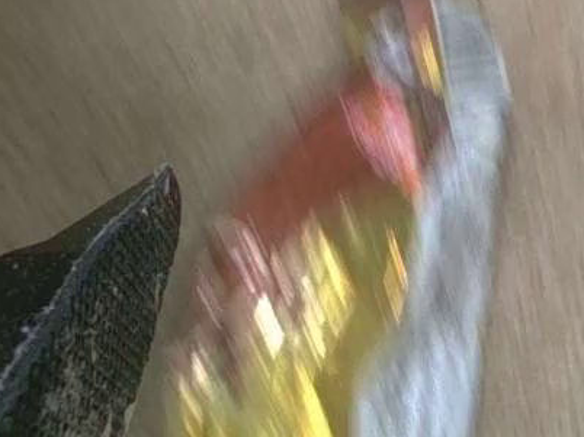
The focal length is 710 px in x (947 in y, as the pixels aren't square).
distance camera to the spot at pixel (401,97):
18.2 centimeters.
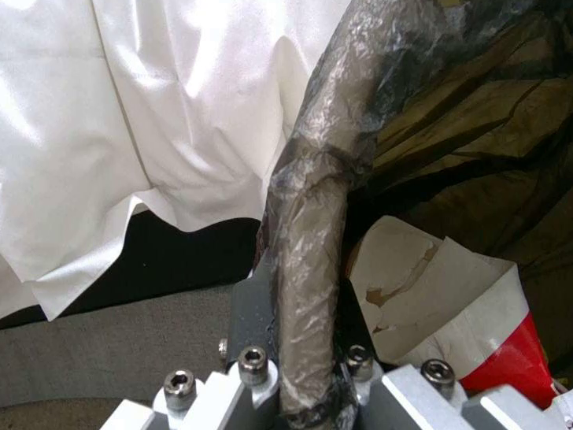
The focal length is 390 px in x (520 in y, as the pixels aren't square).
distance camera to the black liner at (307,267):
9.9 centimeters.
